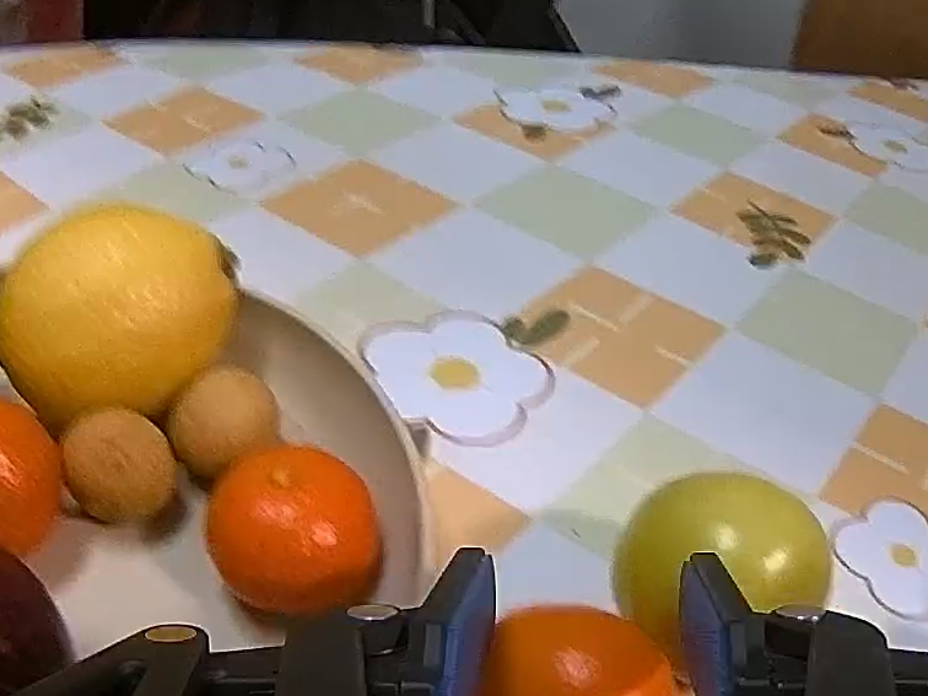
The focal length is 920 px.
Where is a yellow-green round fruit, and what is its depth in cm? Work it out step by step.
Location: (773, 546)
Edge pixels: (613, 589), (815, 518)
Size in pixels = √((815 − 613)² + (589 − 518)²) = 214 px
Real size ≈ 4.5 cm
Depth = focal length × real size ÷ size in pixels = 920 × 4.5 ÷ 214 = 19.3 cm
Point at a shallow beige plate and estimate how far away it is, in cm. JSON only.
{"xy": [112, 580], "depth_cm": 18.2}
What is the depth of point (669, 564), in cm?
17.6
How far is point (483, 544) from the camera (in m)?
0.218
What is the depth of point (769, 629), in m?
0.117
